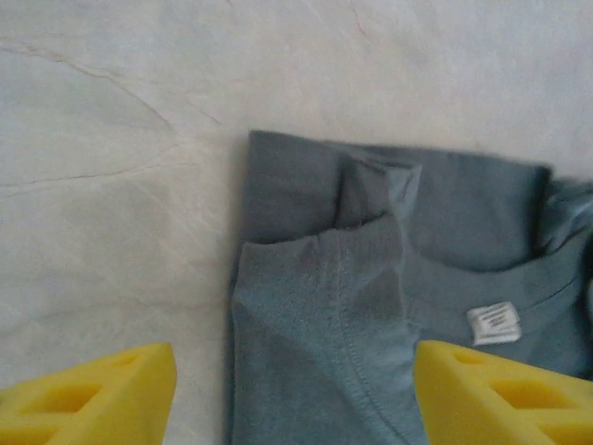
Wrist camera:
Considering only the image's vertical axis, the way the cloth located at <373, 245> lies from the small white tag is up.
If the robot picked up the cloth located at <373, 245>, it would carry it to the small white tag by moving it to the right in the frame.
